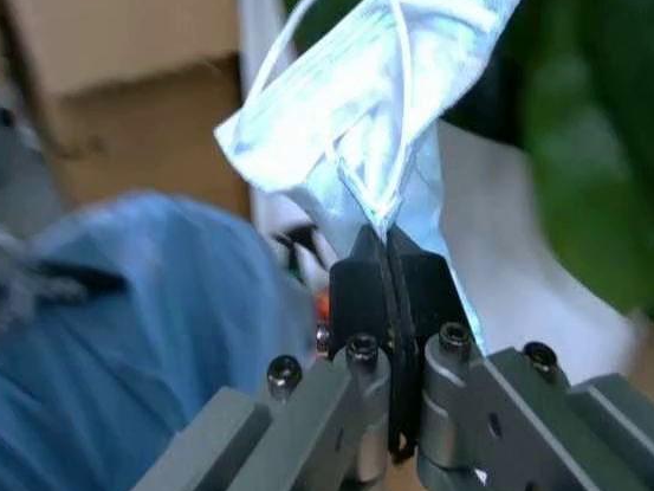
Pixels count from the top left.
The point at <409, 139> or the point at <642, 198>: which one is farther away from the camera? point at <642, 198>
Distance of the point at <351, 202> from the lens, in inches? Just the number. 5.7
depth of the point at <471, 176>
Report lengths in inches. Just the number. 16.1
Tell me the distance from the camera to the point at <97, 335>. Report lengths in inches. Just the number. 10.9
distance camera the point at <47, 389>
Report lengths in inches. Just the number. 10.3
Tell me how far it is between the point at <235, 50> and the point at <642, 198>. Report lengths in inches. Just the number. 25.1
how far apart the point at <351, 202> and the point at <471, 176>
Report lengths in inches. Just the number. 12.1
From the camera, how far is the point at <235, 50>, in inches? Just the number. 27.7
